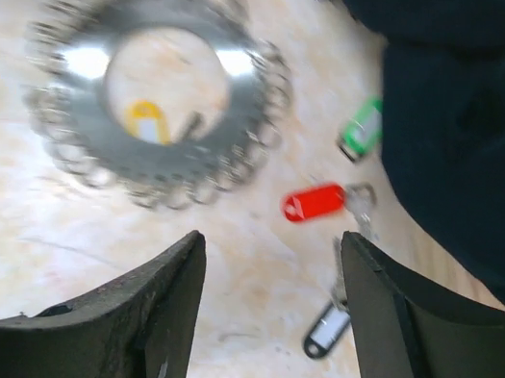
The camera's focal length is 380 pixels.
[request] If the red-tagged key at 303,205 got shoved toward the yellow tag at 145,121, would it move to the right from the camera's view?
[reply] No.
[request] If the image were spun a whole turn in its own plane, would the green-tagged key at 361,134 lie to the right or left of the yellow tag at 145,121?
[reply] Right.
